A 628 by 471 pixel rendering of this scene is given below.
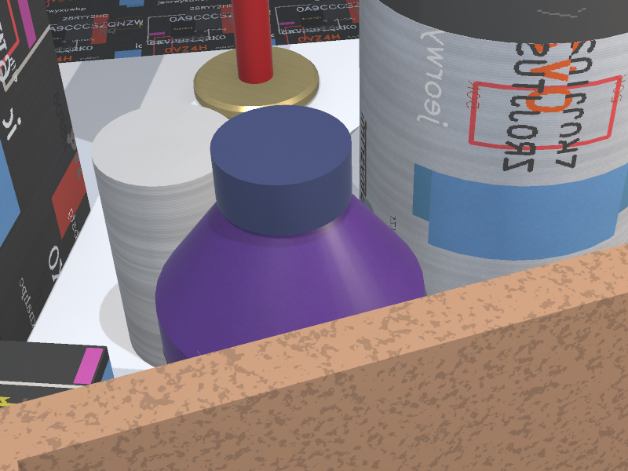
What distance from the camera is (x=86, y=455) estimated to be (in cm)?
16.9

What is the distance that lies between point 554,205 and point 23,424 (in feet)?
0.421

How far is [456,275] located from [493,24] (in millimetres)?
70

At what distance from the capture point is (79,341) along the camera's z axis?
0.353m

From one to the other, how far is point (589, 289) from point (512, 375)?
0.88 inches

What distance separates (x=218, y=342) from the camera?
21.5 centimetres

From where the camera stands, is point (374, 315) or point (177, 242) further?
point (177, 242)

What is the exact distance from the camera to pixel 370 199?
26.1 cm

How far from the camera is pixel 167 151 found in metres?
0.303

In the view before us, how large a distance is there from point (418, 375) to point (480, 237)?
0.208 ft

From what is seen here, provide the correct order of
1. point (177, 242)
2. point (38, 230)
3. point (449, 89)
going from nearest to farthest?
point (449, 89) < point (177, 242) < point (38, 230)

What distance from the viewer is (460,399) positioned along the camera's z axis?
0.635 ft

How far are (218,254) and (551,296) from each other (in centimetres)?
7.1

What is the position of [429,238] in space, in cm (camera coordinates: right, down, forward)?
(2.8, 0.1, 24.6)

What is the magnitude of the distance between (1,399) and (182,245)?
3.50 inches

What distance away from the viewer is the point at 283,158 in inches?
8.12

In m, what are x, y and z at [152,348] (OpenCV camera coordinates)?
(-0.054, 0.038, 0.336)

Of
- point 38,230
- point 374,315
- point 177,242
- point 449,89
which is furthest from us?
point 38,230

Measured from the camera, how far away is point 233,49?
0.495m

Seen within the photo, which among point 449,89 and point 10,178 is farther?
point 10,178

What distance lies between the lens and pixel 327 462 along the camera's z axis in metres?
0.192

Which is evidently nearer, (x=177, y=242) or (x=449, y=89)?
(x=449, y=89)

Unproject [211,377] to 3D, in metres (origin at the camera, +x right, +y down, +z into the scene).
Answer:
(-0.018, 0.025, 0.177)
